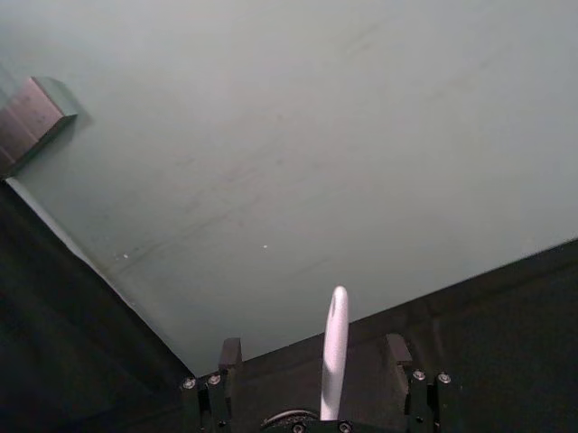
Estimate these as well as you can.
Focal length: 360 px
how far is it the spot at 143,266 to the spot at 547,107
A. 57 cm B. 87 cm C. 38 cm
B.

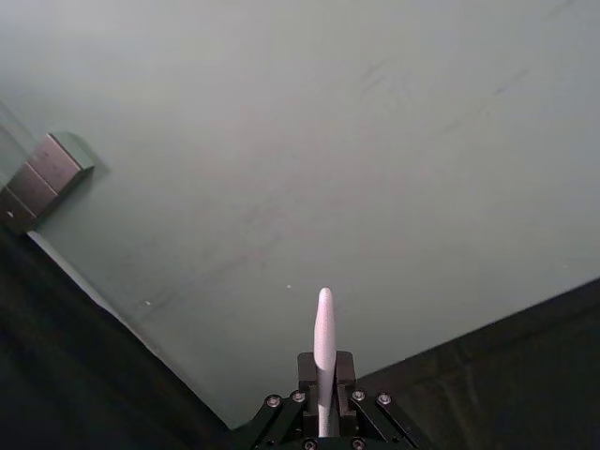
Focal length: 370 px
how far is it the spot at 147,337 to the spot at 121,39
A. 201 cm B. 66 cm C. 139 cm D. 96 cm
B.

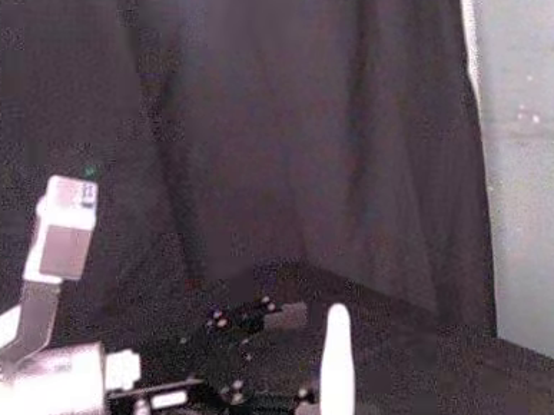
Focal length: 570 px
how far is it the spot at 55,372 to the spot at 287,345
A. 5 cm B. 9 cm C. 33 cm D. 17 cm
C.

